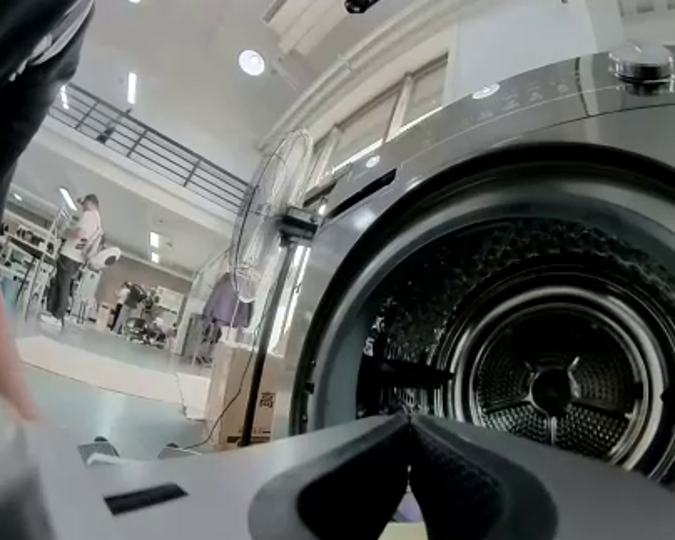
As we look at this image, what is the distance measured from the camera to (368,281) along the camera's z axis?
0.953 ft

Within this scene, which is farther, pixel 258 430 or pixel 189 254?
pixel 189 254

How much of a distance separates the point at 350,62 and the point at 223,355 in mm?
4167

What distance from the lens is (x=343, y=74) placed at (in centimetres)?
352.3

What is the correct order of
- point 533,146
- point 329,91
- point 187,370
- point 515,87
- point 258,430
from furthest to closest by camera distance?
point 329,91
point 187,370
point 258,430
point 515,87
point 533,146

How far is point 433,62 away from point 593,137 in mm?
4003

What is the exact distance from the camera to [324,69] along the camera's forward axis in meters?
3.942

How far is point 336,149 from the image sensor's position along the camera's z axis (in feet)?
12.662

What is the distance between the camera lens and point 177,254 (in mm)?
5197

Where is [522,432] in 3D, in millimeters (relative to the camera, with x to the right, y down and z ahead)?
(393, 369, 395)

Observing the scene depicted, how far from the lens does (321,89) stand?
151.74 inches

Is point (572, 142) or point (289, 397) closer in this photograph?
point (572, 142)

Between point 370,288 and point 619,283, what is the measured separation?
1.716ft

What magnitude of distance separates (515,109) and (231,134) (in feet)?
18.036

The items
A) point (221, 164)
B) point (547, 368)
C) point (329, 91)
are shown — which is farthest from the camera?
point (221, 164)

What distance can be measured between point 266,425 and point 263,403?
10.6 cm

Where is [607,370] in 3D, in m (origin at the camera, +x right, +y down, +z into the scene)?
(0.529, 0.202, 0.296)

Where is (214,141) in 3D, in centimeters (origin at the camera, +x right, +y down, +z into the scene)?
(-236.4, -236.3, 451.3)

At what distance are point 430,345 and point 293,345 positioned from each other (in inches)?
15.52

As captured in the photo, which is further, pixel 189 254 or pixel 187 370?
pixel 189 254

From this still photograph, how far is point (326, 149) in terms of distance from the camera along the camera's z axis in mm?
3991

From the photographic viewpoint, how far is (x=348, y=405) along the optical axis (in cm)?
30.6

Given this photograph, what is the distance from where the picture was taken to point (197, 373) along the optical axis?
257.1 centimetres
